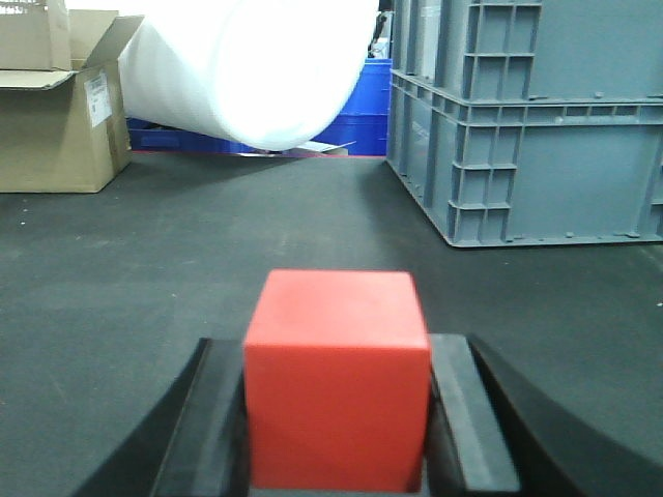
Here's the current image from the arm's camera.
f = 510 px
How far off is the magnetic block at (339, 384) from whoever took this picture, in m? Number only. 0.088
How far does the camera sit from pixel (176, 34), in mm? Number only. 1101
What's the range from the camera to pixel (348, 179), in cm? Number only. 122.0
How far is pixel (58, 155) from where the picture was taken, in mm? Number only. 1089
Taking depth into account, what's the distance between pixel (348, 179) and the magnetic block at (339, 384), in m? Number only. 1.142
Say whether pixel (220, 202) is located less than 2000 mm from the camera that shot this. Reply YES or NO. YES
